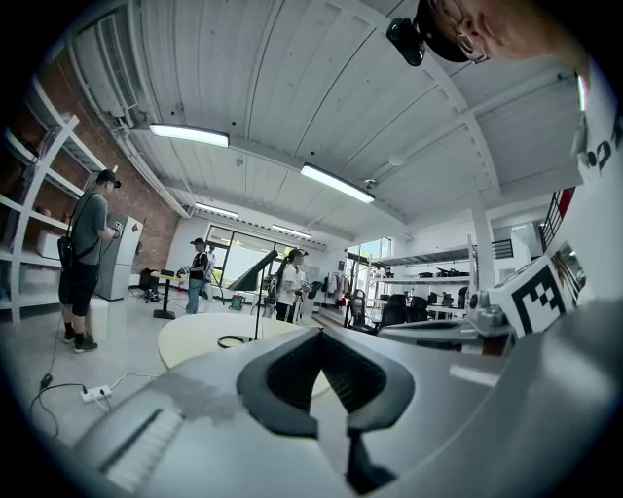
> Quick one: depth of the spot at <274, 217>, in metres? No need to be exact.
3.13 m
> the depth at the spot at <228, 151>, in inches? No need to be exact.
63 in
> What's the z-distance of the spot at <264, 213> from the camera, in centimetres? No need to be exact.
305 cm
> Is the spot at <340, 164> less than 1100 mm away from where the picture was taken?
No
